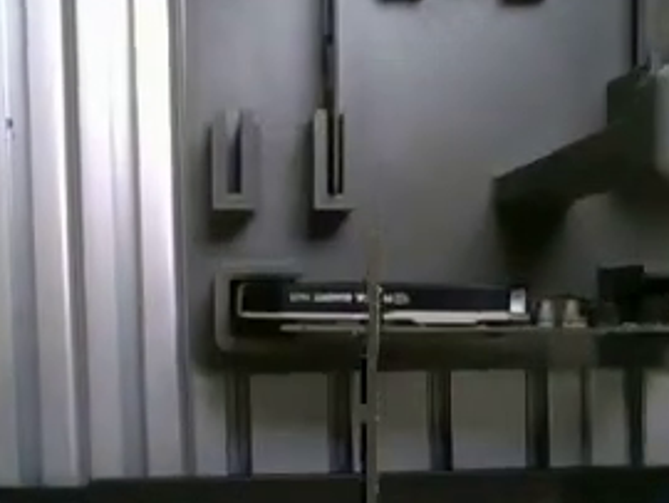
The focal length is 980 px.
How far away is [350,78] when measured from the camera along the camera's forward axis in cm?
37.9

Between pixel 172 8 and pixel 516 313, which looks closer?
pixel 516 313

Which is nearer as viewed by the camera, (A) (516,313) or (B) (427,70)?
(A) (516,313)

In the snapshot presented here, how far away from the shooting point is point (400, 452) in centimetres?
37.8

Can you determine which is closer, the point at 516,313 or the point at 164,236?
the point at 516,313

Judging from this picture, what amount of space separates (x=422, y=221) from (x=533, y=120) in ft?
0.193

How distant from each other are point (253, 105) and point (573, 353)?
0.518 feet

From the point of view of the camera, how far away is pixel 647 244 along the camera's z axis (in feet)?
1.282

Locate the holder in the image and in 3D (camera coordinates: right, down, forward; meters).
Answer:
(268, 68), at (-0.025, -0.068, 0.376)

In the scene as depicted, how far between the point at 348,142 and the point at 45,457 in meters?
0.165

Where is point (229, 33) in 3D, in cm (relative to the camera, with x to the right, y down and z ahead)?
(-4.0, -8.0, 37.5)

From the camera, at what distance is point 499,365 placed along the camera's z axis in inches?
15.22

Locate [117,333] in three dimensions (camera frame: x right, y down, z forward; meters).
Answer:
(-0.082, 0.031, 0.367)

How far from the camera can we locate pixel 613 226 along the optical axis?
1.277ft

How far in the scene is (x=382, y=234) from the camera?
0.375 metres

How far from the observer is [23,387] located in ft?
1.180

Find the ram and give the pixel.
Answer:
(372, 474)

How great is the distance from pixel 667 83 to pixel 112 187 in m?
0.207

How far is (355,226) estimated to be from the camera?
37.4cm
